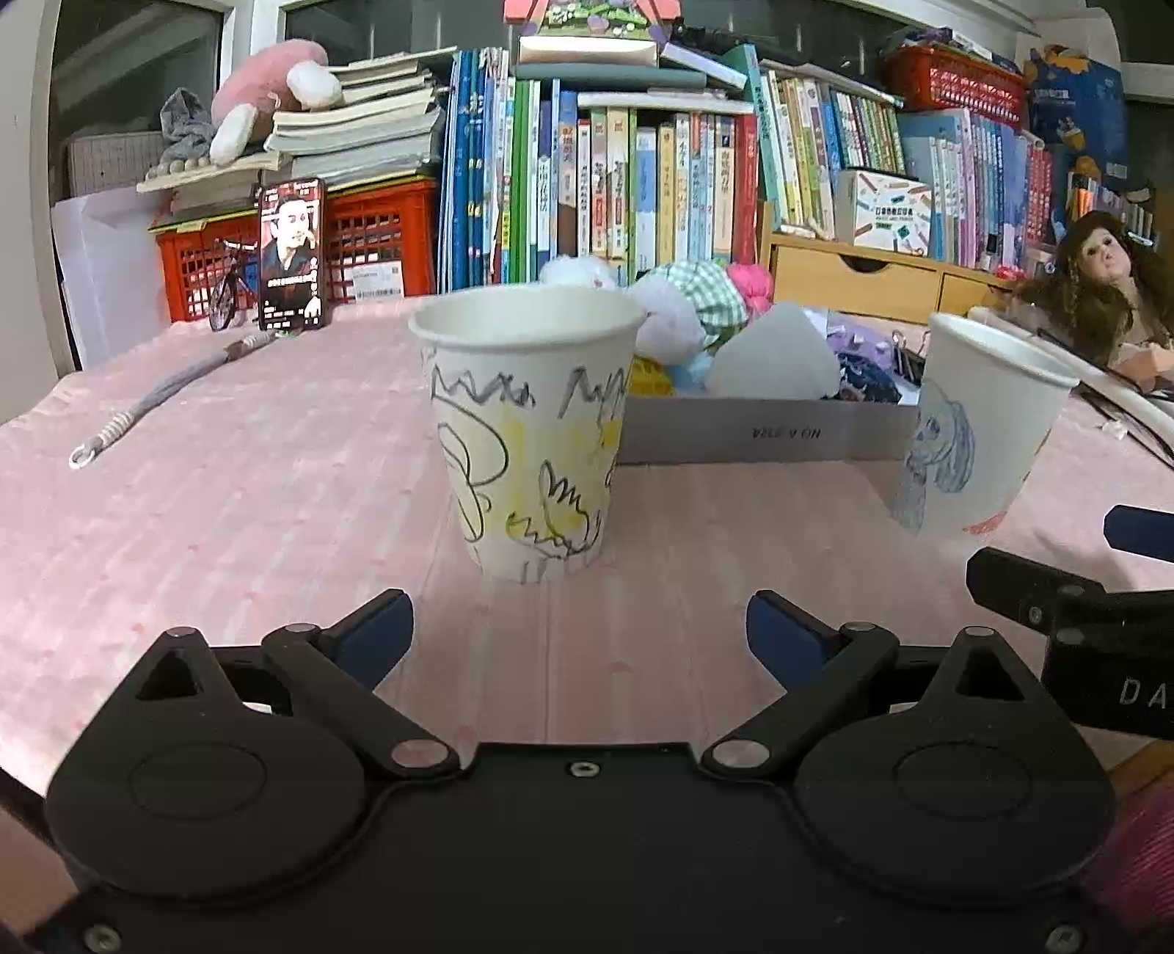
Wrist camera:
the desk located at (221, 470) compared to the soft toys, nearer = desk
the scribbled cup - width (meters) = 0.057
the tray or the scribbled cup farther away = tray
